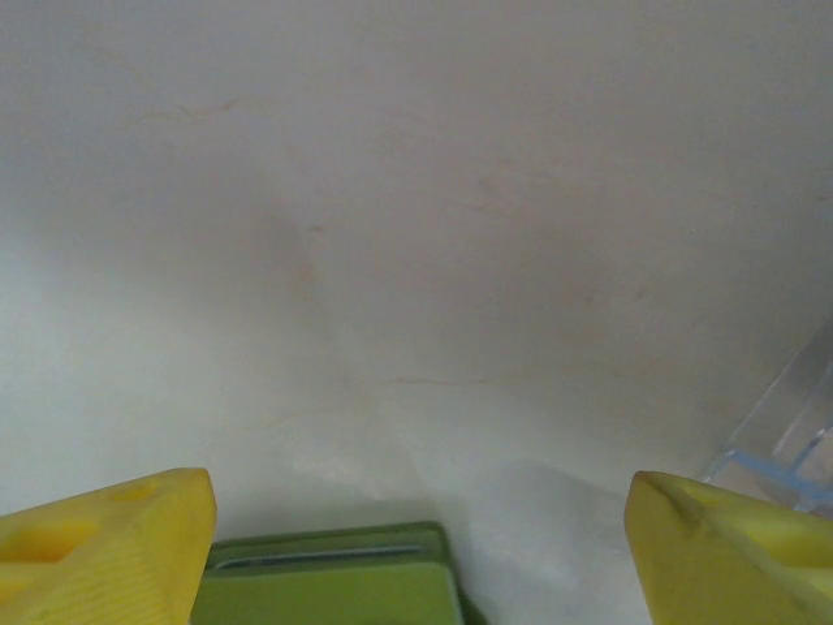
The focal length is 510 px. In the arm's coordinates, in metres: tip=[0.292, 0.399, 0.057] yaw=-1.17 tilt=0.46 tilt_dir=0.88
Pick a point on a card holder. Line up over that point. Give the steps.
Card holder: pixel (332, 586)
Where the gripper would land: (454, 432)
Gap right in the image ≈ -0.027 m
Gap up in the image ≈ -0.036 m
Image right, in the arm's axes = (cos(yaw), sin(yaw)) = (cos(-1.17), sin(-1.17)) = (0.390, -0.921)
Image up, in the arm's axes = (-sin(yaw), cos(yaw)) = (0.921, 0.390)
Move = gap right × image right + gap up × image up = -0.027 × (0.390, -0.921) + (-0.036) × (0.921, 0.390) = (-0.044, 0.011) m
Goal = tip + move = (0.292, 0.399) + (-0.044, 0.011) = (0.248, 0.410) m
Length of the move = √((-0.044)² + 0.011²) = 0.045 m
Lined up before the move (within 0.02 m)? 0.045 ≥ 0.02, so no
